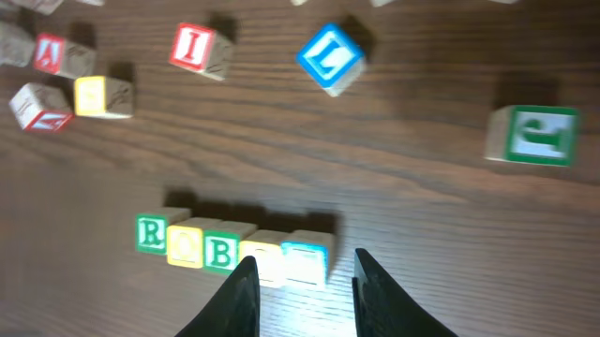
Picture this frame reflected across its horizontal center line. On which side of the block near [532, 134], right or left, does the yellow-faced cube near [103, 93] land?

Left

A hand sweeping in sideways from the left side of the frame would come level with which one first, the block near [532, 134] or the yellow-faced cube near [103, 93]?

The yellow-faced cube

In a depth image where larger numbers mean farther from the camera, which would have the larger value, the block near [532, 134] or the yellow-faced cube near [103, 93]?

The yellow-faced cube

